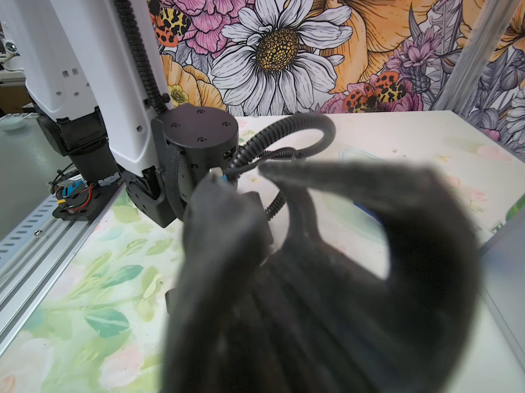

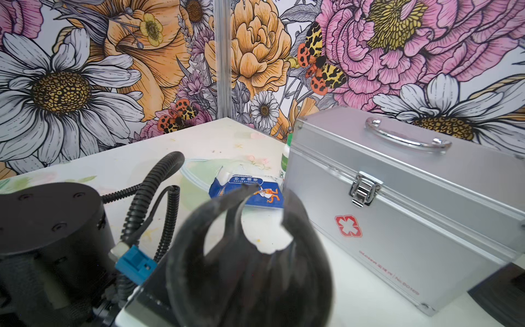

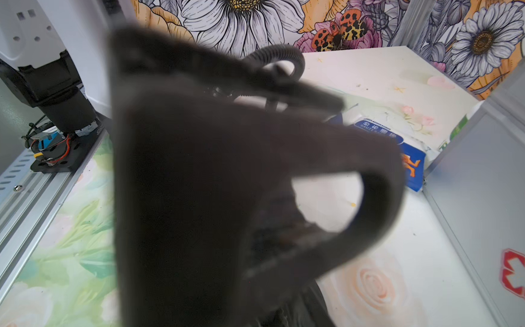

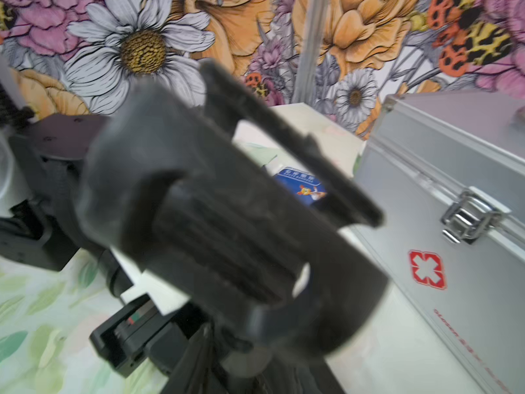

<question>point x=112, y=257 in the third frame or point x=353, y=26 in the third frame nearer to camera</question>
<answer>Closer: point x=112, y=257 in the third frame</answer>
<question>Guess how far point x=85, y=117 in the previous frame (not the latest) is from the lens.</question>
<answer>Roughly 13.2 inches from the viewpoint.</answer>
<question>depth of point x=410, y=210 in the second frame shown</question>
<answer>Looks like 8.0 inches.</answer>
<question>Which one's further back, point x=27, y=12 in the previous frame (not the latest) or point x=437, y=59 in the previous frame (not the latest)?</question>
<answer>Point x=437, y=59 in the previous frame (not the latest) is deeper.</answer>
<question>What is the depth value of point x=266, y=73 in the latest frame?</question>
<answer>It's about 25.6 inches away.</answer>
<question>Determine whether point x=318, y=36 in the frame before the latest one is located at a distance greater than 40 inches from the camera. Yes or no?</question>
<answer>no</answer>
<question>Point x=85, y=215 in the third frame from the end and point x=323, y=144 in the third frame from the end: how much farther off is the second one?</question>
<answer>Point x=323, y=144 in the third frame from the end is farther by 5.1 inches.</answer>
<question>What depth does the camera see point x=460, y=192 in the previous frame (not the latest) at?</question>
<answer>8.5 inches from the camera.</answer>
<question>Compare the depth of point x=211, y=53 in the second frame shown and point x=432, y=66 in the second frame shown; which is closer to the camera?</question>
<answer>That's point x=432, y=66 in the second frame shown.</answer>
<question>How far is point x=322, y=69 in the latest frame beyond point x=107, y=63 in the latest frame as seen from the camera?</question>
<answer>About 6.6 inches further away.</answer>
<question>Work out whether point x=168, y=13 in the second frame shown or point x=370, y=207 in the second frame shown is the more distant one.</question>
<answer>I think point x=168, y=13 in the second frame shown.</answer>
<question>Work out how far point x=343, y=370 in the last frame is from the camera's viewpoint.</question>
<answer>Looks like 7.8 inches.</answer>
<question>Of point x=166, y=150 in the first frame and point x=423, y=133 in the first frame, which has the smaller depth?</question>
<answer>It looks like point x=166, y=150 in the first frame is nearer.</answer>
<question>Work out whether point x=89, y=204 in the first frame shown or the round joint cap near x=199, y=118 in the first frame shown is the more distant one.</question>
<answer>Point x=89, y=204 in the first frame shown is the more distant one.</answer>
